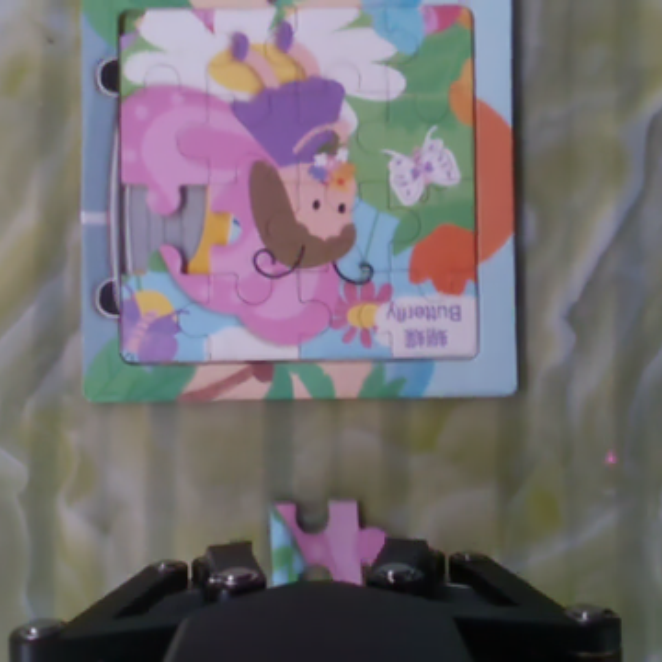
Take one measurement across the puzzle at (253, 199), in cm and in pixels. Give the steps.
Actual size ≈ 13.6 cm
Edge pixels: (85, 199), (484, 199)
Apparent size = 484 - 85 = 399 px
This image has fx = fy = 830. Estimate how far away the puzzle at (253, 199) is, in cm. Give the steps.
Distance from the camera = focal length * actual size / apparent size = 830 * 13.6 / 399 = 28.3 cm
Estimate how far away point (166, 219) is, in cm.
28.3
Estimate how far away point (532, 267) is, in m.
0.286
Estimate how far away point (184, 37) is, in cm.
28.5
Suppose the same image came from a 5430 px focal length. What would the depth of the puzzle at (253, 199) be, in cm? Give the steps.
Distance from the camera = focal length * actual size / apparent size = 5430 * 13.6 / 399 = 185.1 cm
